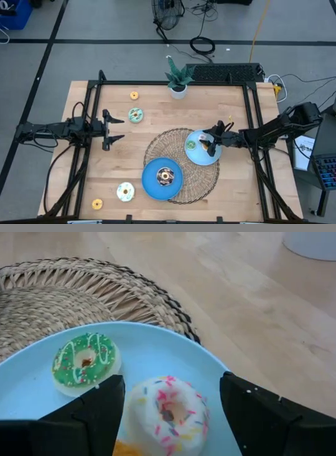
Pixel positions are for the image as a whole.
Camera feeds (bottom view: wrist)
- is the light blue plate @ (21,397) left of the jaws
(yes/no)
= yes
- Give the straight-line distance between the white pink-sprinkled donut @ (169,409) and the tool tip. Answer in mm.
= 16
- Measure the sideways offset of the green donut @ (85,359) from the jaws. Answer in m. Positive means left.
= 0.058
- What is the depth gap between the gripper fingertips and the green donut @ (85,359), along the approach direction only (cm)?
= 3.1
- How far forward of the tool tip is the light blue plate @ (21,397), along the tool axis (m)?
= 0.022
